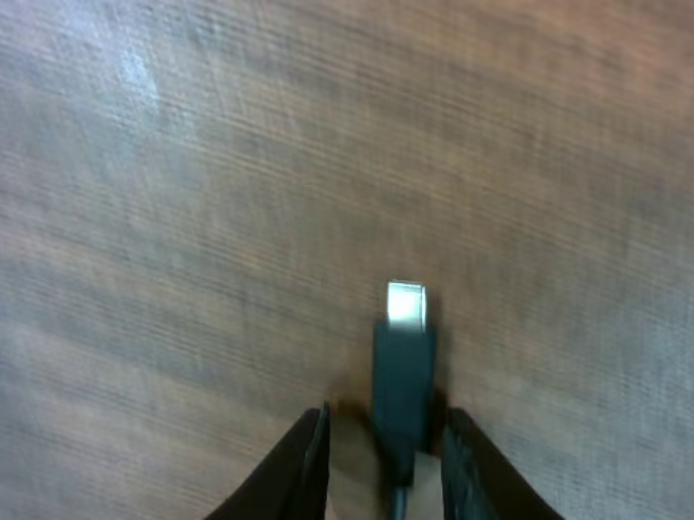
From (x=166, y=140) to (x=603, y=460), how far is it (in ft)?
0.361

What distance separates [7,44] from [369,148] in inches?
2.84

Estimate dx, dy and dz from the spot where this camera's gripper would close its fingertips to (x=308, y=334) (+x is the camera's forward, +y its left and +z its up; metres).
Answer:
(0.002, 0.015, 0.019)

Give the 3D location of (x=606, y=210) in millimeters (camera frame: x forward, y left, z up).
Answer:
(87, -50, 10)

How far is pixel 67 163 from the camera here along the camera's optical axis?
9.7 cm

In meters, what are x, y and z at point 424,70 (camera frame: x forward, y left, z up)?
(0.087, -0.015, 0.036)

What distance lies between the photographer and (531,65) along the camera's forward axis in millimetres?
85

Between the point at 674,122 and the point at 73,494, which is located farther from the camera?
the point at 73,494

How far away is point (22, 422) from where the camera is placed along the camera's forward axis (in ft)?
0.346

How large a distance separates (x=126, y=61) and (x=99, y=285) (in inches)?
1.75

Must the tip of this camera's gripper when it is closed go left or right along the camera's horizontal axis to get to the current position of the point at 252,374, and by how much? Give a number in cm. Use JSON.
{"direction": "left", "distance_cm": 2.7}

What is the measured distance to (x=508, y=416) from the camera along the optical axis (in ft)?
0.310

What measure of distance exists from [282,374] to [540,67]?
0.079 meters

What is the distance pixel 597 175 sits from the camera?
8.6 centimetres

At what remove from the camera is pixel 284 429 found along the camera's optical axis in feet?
0.327

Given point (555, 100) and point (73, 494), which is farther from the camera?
point (73, 494)

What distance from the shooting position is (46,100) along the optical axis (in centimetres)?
9.5

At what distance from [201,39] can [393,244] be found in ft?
0.175

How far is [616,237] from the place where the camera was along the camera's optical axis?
3.44 inches

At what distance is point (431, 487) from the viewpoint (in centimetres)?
9.8

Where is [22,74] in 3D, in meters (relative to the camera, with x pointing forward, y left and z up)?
(0.095, 0.062, 0.036)

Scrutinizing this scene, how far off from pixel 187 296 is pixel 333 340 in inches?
1.22

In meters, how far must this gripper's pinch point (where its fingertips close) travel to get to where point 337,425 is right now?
0.010
